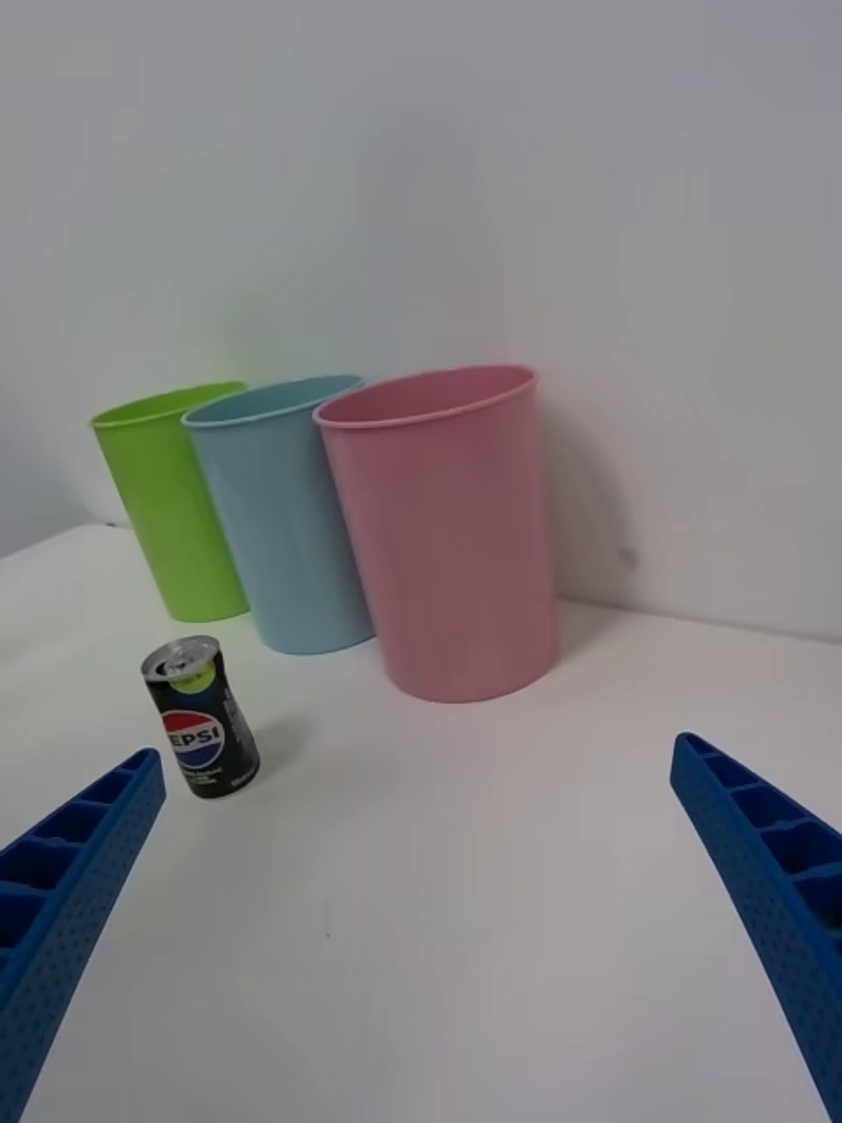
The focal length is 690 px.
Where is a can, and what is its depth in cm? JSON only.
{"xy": [202, 716], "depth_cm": 44.7}
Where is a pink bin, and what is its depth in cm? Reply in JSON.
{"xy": [448, 527], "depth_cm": 46.3}
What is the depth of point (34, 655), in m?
0.74
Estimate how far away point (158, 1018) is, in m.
0.34
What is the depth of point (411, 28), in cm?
49.7
